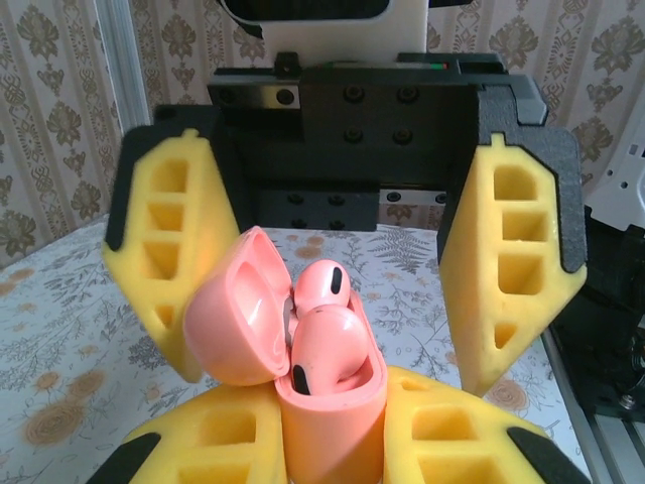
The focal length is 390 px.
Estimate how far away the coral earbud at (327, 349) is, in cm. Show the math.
Actual size ≈ 1.4 cm
Edges: (292, 349), (368, 349)
Size in the image = 368 - 292 = 76 px
Depth = focal length × actual size / size in the image = 390 × 1.4 / 76 = 7.2 cm
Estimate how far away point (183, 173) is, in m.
0.111
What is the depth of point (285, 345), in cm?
7.7
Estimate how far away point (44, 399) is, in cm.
35.0
